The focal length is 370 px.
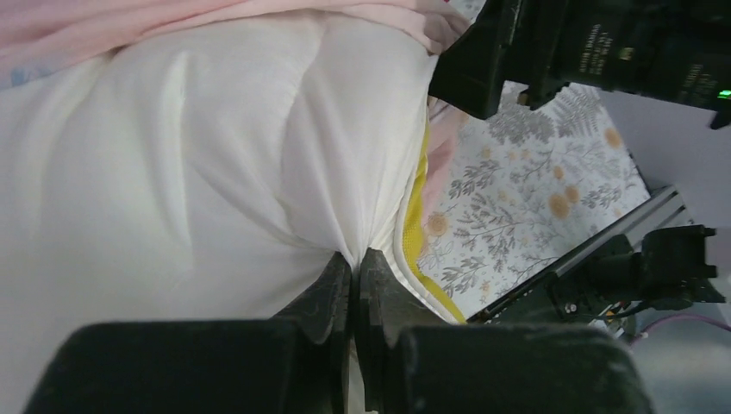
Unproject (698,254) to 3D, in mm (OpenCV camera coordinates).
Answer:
(360, 48, 398)

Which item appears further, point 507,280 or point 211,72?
point 507,280

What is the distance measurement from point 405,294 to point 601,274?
0.512 metres

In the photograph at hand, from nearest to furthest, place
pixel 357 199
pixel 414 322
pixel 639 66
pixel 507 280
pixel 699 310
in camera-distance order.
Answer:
pixel 414 322 < pixel 357 199 < pixel 639 66 < pixel 507 280 < pixel 699 310

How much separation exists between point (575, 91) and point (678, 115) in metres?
0.188

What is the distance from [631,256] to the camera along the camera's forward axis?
0.476 metres

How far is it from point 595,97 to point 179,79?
0.695 m

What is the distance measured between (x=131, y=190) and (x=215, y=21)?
0.358 ft

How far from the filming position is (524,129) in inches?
21.89

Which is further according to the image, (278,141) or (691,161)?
(691,161)

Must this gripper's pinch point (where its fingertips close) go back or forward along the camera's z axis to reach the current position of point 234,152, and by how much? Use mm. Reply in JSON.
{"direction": "forward", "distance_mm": 34}

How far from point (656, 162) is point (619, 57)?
60.7cm

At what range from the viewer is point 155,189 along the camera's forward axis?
190 millimetres

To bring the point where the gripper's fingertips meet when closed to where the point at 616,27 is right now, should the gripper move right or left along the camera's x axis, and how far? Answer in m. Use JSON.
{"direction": "right", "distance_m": 0.155}

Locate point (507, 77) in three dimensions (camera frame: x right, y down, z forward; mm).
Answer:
(101, -96, 265)

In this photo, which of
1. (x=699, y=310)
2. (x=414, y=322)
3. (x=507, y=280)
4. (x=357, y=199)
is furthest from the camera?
(x=699, y=310)

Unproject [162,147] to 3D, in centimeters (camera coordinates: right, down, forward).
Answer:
(-10.7, -3.3, 19.2)

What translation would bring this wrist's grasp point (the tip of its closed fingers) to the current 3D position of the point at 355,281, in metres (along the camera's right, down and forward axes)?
(-0.001, 0.002, -0.038)

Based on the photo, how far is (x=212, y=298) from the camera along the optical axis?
18.7cm

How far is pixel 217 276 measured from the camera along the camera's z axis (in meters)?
0.185

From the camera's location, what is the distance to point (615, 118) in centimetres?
66.7

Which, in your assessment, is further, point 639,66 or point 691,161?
point 691,161

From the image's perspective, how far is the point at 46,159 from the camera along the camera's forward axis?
19.5 cm

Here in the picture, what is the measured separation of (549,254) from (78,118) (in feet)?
1.724

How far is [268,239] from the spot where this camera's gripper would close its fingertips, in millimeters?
52

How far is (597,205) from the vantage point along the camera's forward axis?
0.580m

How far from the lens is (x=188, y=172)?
0.621 feet
